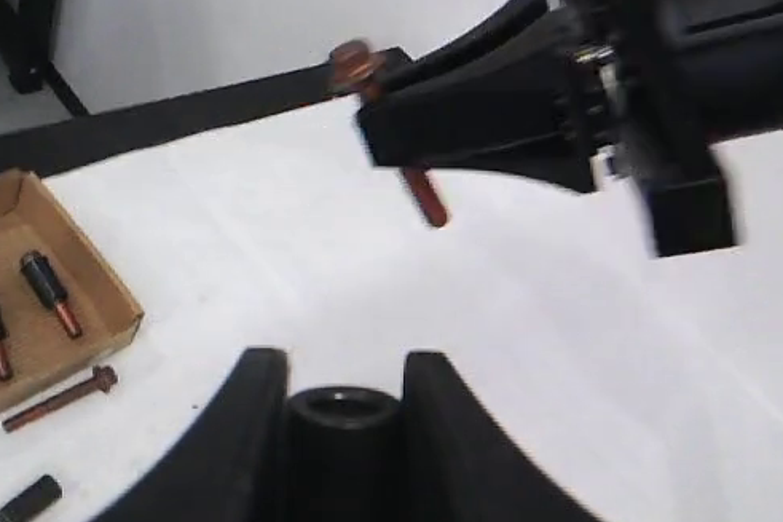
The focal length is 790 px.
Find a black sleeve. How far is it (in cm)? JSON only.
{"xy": [342, 486], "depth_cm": 10.3}
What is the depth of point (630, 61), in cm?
21.1
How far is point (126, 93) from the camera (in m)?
1.542
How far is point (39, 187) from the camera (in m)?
0.584
